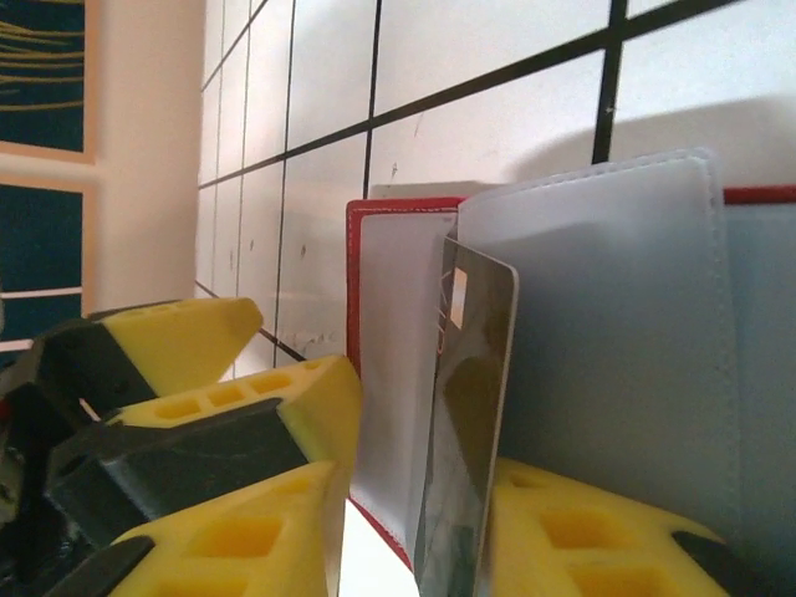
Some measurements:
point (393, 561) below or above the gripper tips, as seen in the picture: Below.
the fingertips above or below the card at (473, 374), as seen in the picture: Below.
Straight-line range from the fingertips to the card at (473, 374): 24 millimetres.
